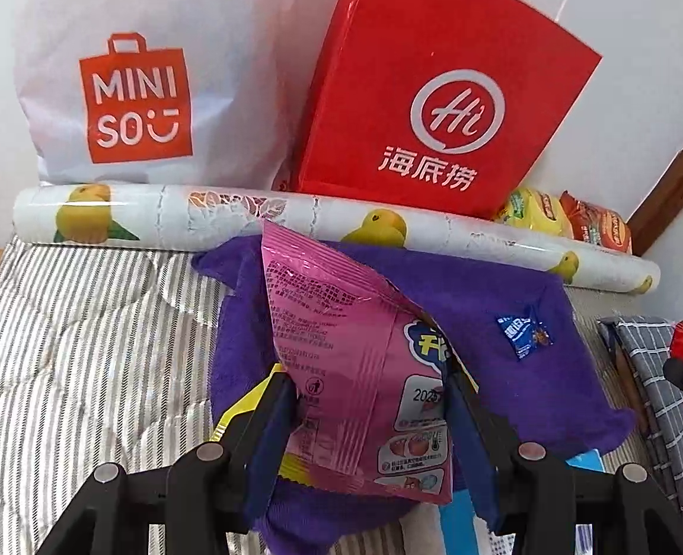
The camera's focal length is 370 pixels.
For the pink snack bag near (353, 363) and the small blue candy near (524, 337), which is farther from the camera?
The small blue candy.
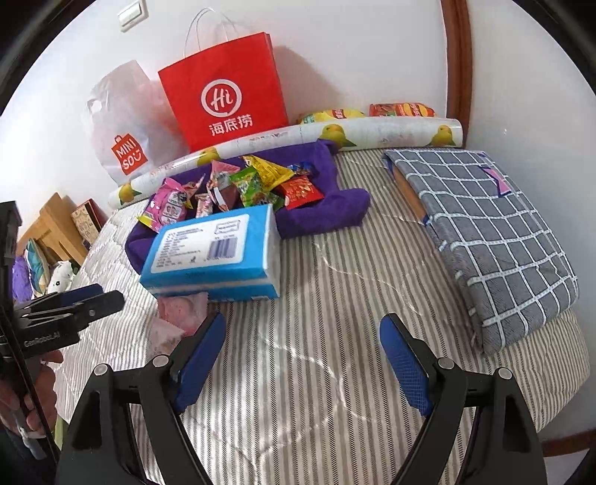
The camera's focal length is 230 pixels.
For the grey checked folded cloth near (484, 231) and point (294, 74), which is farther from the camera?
Point (294, 74).
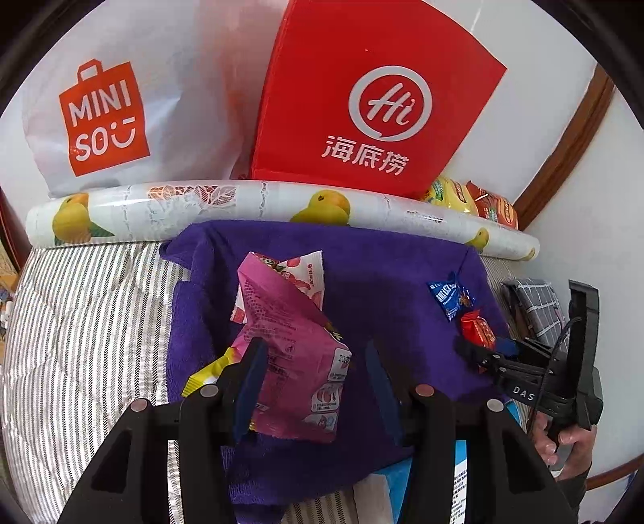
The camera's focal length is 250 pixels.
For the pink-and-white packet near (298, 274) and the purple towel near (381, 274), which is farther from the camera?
The purple towel.
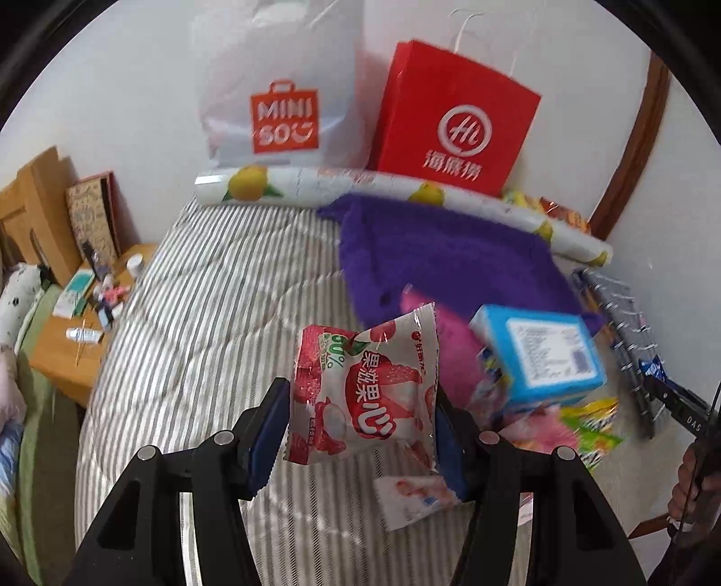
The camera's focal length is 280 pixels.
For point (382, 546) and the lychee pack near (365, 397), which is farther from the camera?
Point (382, 546).
